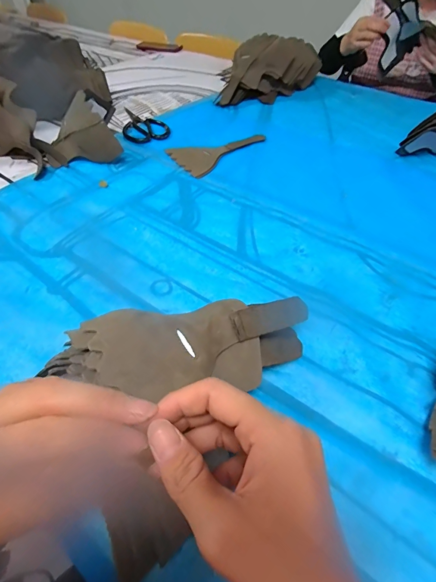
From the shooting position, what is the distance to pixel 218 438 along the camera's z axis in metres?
0.193

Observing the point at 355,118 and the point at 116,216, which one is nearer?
the point at 116,216

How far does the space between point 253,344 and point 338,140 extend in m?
0.593

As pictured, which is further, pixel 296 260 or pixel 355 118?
pixel 355 118

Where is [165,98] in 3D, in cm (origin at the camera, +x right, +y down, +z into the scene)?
(-13.8, -50.5, 86.0)

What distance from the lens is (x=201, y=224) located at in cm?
50.1

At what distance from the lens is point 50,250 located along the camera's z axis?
0.461 m

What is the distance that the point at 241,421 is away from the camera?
0.156 m

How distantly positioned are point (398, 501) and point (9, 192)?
2.184ft

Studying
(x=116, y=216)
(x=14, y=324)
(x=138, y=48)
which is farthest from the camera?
(x=138, y=48)

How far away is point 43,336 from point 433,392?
0.415 meters

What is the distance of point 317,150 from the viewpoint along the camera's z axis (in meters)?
0.660

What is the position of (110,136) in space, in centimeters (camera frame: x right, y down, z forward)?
(-18.8, -27.1, 57.6)

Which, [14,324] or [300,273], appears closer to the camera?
[14,324]

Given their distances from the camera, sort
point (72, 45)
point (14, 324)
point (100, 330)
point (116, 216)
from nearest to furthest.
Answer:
point (100, 330) → point (14, 324) → point (116, 216) → point (72, 45)

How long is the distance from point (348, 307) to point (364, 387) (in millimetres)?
105

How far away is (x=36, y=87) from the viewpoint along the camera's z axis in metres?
0.713

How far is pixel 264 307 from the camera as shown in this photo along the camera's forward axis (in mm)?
295

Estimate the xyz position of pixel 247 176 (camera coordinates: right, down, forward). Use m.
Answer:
(0.052, -0.207, 0.592)

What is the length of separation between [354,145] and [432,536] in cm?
66.2

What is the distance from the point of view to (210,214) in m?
0.517

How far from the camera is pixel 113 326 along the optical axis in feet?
0.827

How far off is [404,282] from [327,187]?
0.228 meters
